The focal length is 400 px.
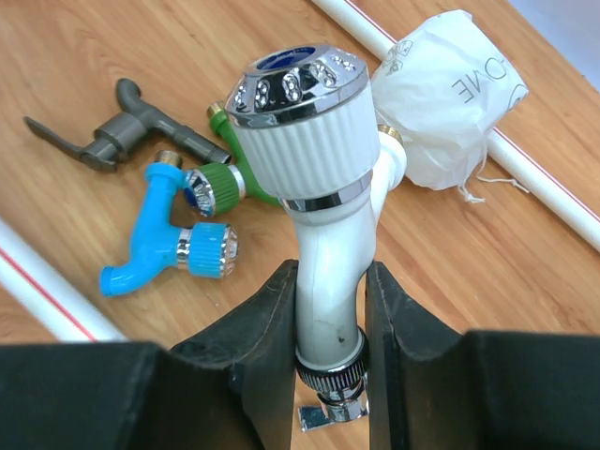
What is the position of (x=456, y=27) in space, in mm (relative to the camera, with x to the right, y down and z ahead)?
(120, -152, 299)

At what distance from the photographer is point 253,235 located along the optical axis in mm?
319

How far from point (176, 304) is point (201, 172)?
0.09 meters

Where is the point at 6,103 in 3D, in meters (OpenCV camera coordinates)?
(-0.217, -0.090, 0.312)

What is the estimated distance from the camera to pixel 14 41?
335 mm

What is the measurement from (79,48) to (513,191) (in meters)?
0.43

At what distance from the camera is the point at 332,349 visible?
11.9 centimetres

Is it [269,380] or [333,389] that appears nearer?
[269,380]

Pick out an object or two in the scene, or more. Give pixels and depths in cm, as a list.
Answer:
- white faucet (336, 235): 11.4 cm

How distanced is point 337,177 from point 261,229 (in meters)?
0.23

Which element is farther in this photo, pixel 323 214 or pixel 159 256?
pixel 159 256

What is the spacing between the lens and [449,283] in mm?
346

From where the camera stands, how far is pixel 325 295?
4.60 inches

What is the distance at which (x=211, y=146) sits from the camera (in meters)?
0.32

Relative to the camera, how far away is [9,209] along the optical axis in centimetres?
28.3

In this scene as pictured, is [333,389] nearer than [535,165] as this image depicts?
Yes

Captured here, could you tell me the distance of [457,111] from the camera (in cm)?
29.4

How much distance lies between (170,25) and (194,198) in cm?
19.7
